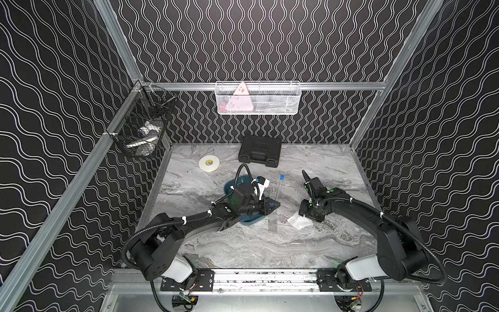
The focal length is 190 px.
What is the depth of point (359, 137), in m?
1.192
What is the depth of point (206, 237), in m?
0.874
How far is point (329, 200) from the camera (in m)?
0.629
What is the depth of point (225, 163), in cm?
113.8
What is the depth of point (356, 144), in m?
1.237
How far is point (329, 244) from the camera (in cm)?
85.4
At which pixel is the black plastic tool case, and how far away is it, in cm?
(265, 151), 114.0 cm
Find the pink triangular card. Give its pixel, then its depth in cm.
(240, 101), 88.0 cm
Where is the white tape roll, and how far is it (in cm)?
(208, 163), 113.8 cm
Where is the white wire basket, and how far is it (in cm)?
(234, 97), 91.3 cm
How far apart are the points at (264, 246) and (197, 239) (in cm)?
30.2
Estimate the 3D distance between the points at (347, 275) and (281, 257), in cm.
25.4
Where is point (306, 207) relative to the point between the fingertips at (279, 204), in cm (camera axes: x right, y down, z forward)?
11.4, 1.6, 1.4
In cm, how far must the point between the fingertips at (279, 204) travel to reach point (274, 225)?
15.6
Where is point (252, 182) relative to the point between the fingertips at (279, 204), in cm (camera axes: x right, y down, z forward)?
-11.3, -9.7, -5.1
